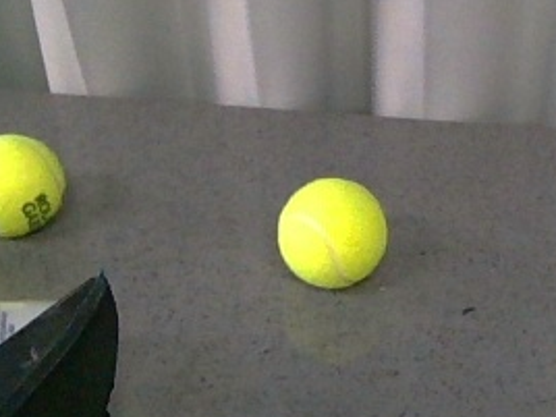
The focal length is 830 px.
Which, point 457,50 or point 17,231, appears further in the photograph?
point 457,50

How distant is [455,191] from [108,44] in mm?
333

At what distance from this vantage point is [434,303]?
1.680 ft

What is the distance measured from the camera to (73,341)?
0.298 feet

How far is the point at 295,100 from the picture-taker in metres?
0.730

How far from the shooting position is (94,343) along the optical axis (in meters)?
0.097

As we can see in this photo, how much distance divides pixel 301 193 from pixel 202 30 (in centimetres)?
26.7

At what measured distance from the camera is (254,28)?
67.9cm

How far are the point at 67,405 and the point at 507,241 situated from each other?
1.636 feet

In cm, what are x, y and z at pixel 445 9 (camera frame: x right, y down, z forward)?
(13.2, -15.7, 63.3)

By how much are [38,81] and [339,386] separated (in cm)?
46.9

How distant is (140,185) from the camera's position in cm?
64.1

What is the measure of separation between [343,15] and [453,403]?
1.188 feet

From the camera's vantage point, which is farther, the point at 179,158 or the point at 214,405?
the point at 179,158

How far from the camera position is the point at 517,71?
68.4 centimetres

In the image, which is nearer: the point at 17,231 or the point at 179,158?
the point at 17,231

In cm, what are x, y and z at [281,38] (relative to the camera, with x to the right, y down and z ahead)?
(0.3, -14.3, 69.1)

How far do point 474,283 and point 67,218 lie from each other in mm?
289

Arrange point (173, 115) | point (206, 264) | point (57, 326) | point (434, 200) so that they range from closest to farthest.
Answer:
point (57, 326) < point (206, 264) < point (434, 200) < point (173, 115)

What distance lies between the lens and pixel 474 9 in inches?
25.13

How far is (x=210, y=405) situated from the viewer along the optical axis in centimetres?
46.2

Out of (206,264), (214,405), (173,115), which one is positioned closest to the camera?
(214,405)

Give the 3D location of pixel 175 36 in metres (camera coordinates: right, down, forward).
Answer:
(-0.091, -0.154, 0.744)
